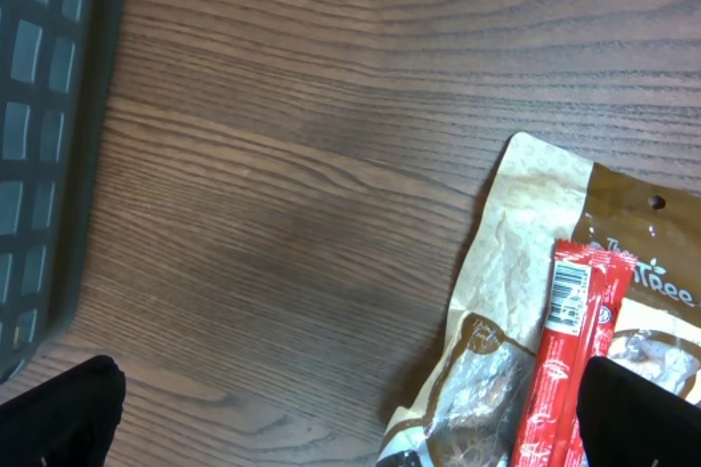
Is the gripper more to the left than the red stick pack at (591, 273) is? Yes
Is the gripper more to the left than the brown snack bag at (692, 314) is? Yes
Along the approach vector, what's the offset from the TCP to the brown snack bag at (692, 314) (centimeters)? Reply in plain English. The gripper's remaining advance to be level with the brown snack bag at (692, 314) is 9.6 centimeters.
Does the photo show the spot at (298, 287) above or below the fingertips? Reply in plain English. The spot at (298, 287) appears above the fingertips in the photo.
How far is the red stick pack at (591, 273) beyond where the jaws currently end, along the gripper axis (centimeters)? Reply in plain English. The approach depth from the fingertips to the red stick pack at (591, 273) is about 10.0 centimeters.
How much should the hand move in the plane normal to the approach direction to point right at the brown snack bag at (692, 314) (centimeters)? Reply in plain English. In the gripper's frame, pointing the fingers straight at the brown snack bag at (692, 314) calls for a shift of 16.8 centimeters right and 5.5 centimeters down.
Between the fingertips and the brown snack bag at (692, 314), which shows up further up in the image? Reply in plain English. The brown snack bag at (692, 314) is further up in the image.
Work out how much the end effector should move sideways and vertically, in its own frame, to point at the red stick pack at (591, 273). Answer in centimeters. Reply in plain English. The sideways and vertical offset from the gripper's axis to the red stick pack at (591, 273) is 11.6 centimeters right and 3.4 centimeters down.
